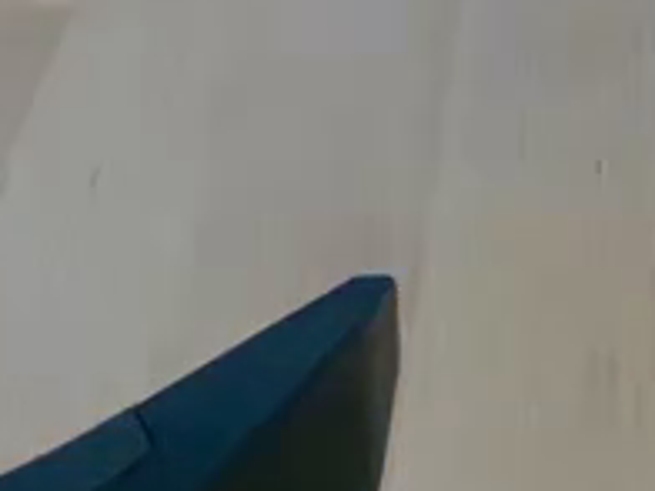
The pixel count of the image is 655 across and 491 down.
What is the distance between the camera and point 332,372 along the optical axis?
0.295ft

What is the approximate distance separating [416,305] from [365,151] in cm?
4.1

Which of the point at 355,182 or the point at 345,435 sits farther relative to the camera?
the point at 355,182

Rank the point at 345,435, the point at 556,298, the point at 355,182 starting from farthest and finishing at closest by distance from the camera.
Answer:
the point at 355,182
the point at 556,298
the point at 345,435

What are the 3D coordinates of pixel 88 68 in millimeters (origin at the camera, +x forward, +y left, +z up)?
(266, 54, 42)

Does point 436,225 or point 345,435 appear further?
point 436,225

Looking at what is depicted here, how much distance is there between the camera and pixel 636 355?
0.195 m

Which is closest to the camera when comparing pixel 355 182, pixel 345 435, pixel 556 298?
pixel 345 435

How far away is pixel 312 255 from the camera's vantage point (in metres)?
0.223

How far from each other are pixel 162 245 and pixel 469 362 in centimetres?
6.9

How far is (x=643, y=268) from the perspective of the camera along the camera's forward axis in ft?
0.673

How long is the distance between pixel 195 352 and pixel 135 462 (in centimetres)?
14.2

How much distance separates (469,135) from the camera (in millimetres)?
233

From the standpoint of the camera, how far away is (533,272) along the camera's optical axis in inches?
8.28

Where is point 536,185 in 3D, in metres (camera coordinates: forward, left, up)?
(0.222, -0.043, 0.012)

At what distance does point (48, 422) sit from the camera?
21.4 cm

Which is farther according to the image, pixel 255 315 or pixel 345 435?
pixel 255 315

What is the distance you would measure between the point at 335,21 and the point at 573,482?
0.127m

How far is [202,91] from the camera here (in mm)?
255

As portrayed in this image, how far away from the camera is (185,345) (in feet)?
0.711

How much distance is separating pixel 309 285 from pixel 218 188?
33 millimetres

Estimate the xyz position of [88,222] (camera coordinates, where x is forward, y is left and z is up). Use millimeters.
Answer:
(239, 47, 6)
